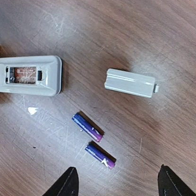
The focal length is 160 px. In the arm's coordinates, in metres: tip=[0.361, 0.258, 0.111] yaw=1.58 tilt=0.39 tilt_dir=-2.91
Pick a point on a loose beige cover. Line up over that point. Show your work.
Loose beige cover: at (131, 83)
Spot straight below the gripper: (125, 132)
Error right in the image ~ 0.008 m
Error up in the image ~ 0.060 m
Image right, in the arm's axes = (cos(yaw), sin(yaw)) = (cos(1.58), sin(1.58)) = (-0.009, 1.000)
Image up, in the arm's axes = (-sin(yaw), cos(yaw)) = (-1.000, -0.009)
Move = error right * image right + error up * image up = 0.008 * (-0.009, 1.000) + 0.060 * (-1.000, -0.009) = (-0.060, 0.007) m
Target = tip + move = (0.361, 0.258) + (-0.060, 0.007) = (0.301, 0.265) m
Distance to move = sqrt((-0.060)**2 + 0.007**2) = 0.060 m
Lined up before the move (within 0.02 m)? 0.060 >= 0.02, so no
